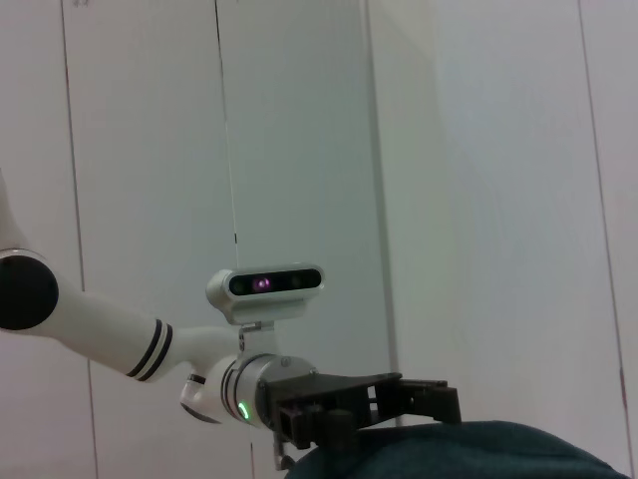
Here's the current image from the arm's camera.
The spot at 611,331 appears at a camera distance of 0.74 m.
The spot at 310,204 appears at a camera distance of 1.48 m.
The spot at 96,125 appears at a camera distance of 1.42 m.
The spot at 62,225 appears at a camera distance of 1.42 m.
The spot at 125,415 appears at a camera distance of 1.43 m.
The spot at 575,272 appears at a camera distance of 0.79 m.
